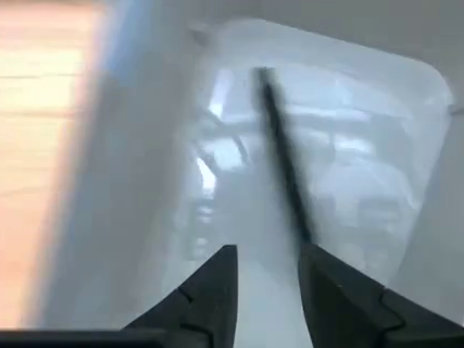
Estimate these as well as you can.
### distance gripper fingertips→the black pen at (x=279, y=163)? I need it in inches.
3.0 inches

